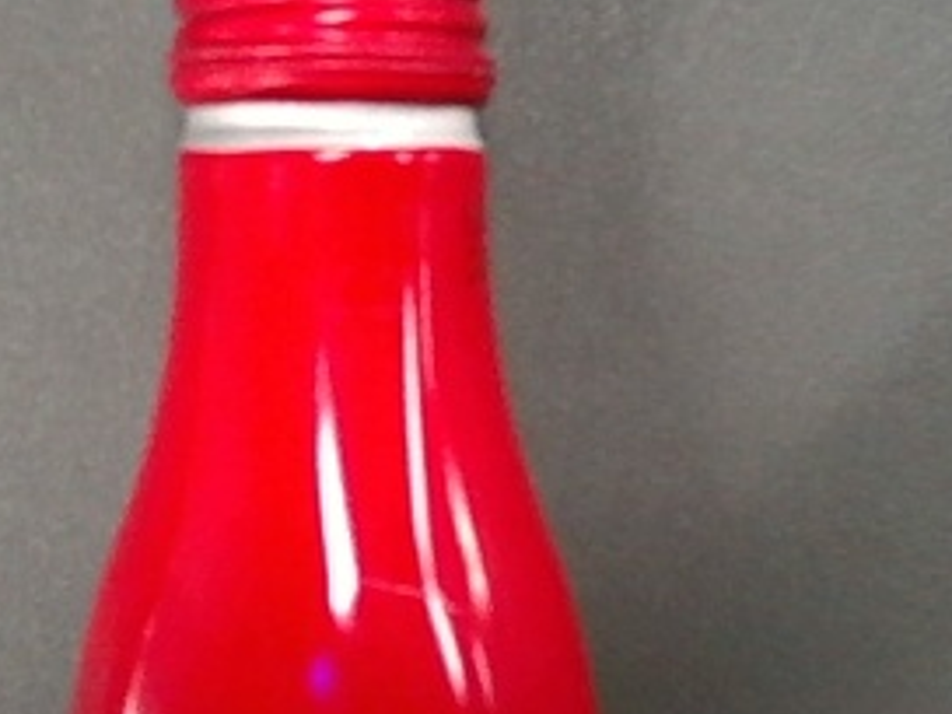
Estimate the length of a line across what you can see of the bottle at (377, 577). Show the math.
True span ≈ 3.9 cm
Endpoints: (106, 577), (561, 577)
Apparent span = 561 - 106 = 455 px
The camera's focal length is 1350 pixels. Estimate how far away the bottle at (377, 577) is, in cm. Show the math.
Depth = focal length * true span / apparent span = 1350 * 3.9 / 455 = 11.6 cm
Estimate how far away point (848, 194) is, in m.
0.14
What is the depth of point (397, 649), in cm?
10.7
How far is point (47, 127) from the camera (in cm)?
14.5
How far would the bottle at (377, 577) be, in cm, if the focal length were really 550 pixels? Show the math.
Depth = focal length * true span / apparent span = 550 * 3.9 / 455 = 4.7 cm
